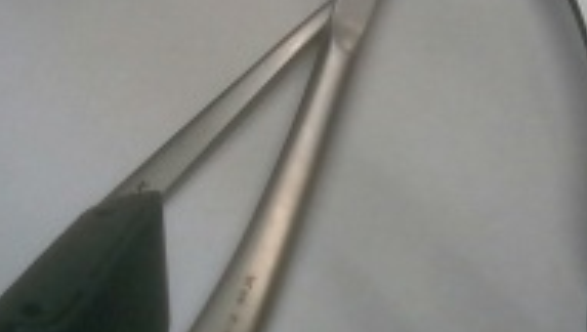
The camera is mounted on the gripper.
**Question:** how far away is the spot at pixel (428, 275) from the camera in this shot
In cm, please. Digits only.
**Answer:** 17.0

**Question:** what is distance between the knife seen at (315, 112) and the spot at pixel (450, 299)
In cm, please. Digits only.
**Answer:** 6.2

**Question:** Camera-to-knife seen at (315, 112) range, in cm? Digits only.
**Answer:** 18.5

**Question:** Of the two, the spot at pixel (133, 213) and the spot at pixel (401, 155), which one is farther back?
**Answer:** spot at pixel (401, 155)

